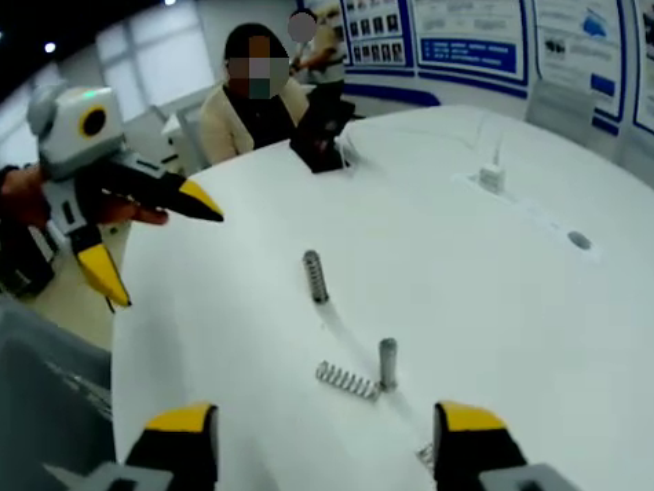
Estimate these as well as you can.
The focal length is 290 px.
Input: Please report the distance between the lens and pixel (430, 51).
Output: Approx. 2105 millimeters
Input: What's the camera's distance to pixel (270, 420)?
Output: Approx. 189 millimeters
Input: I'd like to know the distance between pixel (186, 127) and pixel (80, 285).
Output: Approx. 1857 millimeters
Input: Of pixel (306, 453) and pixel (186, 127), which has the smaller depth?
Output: Pixel (306, 453)
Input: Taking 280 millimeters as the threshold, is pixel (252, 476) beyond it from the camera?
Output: No
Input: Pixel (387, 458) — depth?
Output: Approx. 154 millimeters
